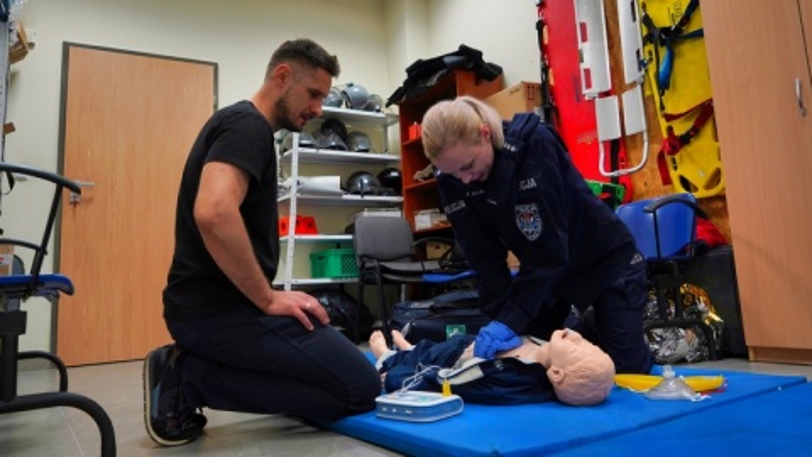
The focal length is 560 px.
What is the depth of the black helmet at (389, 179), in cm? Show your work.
Endpoints: (396, 167), (396, 194)
True size ≈ 23.7 cm
Size in pixels = 194 − 167 = 27 px
Distance = focal length × true size / size in pixels = 560 × 23.7 / 27 = 491.6 cm
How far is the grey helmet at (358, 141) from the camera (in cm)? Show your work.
Endpoints: (346, 142), (371, 142)
True size ≈ 21.5 cm
Size in pixels = 371 − 346 = 25 px
Distance = focal length × true size / size in pixels = 560 × 21.5 / 25 = 481.6 cm
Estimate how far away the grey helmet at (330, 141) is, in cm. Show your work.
Endpoints: (316, 139), (346, 143)
True size ≈ 25.6 cm
Size in pixels = √((346 − 316)² + (143 − 139)²) = 30 px
Distance = focal length × true size / size in pixels = 560 × 25.6 / 30 = 477.9 cm
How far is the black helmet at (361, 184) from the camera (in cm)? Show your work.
Endpoints: (345, 186), (380, 186)
True size ≈ 30.8 cm
Size in pixels = 380 − 345 = 35 px
Distance = focal length × true size / size in pixels = 560 × 30.8 / 35 = 492.8 cm
